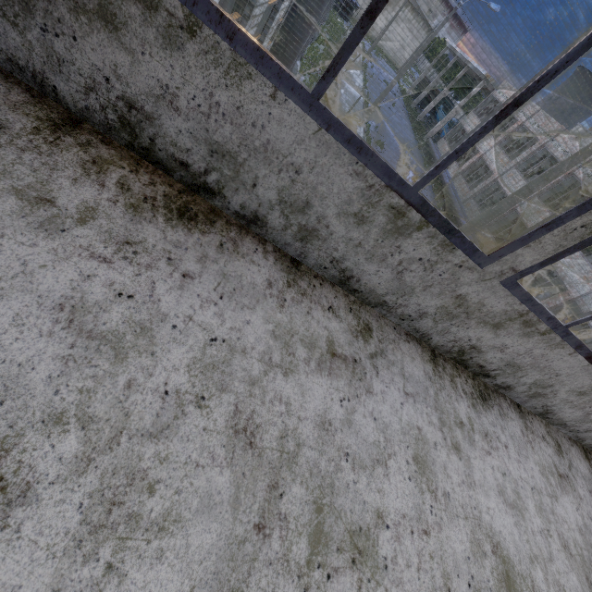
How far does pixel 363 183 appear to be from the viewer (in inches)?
65.6

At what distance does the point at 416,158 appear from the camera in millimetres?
29656

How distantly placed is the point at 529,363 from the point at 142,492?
313cm

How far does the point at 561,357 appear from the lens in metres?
2.56

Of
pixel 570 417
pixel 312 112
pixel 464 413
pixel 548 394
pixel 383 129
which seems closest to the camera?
pixel 312 112

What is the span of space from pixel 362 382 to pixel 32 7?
2.50 metres

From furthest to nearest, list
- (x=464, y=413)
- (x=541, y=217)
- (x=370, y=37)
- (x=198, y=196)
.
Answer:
(x=370, y=37), (x=541, y=217), (x=464, y=413), (x=198, y=196)

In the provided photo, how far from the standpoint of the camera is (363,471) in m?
1.60

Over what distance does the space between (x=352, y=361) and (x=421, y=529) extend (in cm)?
97

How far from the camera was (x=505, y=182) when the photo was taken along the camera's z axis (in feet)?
78.2

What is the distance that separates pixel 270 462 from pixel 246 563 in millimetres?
344

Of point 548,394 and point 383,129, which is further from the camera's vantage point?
point 383,129

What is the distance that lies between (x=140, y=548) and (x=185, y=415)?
0.41 metres

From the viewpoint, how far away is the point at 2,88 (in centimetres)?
143

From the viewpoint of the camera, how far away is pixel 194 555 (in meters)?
1.01

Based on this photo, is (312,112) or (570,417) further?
(570,417)

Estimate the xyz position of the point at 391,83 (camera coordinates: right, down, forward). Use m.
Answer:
(8.15, -18.06, 25.19)

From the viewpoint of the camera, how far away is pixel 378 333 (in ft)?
7.61

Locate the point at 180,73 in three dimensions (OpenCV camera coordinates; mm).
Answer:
(-544, -1050, 1397)

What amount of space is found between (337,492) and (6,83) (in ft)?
8.47

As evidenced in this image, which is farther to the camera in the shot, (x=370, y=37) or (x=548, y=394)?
(x=370, y=37)

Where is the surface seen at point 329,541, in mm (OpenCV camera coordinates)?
(149, 1084, 1307)

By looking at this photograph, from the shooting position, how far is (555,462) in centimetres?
309
